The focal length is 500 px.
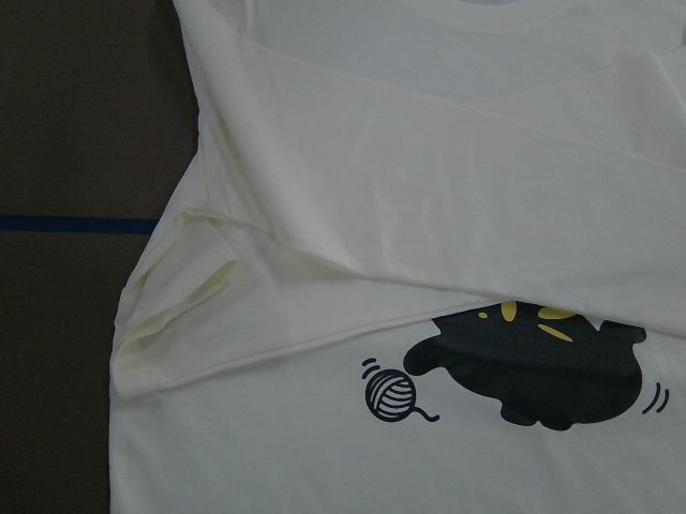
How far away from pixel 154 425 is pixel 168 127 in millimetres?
188

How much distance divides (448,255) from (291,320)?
4.39 inches

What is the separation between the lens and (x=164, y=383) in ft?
0.945

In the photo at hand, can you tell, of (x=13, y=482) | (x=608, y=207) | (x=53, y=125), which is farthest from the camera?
(x=608, y=207)

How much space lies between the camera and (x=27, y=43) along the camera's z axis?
33.5 cm

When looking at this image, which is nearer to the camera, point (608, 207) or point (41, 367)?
point (41, 367)

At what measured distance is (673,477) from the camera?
0.309m

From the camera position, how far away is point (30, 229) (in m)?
0.302

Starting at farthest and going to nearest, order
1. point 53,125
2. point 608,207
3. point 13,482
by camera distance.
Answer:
point 608,207 → point 53,125 → point 13,482

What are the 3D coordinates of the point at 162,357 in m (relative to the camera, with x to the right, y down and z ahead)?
(-0.106, 0.057, 0.291)

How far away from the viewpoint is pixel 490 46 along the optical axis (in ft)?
1.251

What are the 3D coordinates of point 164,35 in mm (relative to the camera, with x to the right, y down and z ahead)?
(-126, -157, 349)

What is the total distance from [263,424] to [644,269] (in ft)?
0.898

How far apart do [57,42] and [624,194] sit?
1.343 feet

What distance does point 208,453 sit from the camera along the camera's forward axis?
0.922 ft

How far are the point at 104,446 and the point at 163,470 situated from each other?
36mm

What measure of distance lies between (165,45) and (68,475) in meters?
0.279

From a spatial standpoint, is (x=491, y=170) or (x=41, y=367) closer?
(x=41, y=367)

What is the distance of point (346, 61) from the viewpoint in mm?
362

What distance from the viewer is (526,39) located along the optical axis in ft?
1.273

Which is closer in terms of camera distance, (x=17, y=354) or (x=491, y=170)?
(x=17, y=354)

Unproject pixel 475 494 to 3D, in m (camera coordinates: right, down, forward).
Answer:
(0.077, 0.138, 0.293)

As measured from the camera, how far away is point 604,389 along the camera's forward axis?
31.8 cm
